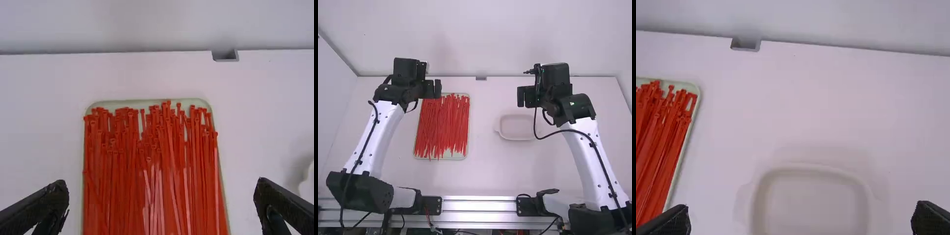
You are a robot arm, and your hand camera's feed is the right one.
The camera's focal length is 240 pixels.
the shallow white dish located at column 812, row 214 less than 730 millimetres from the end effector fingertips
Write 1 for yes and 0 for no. 1
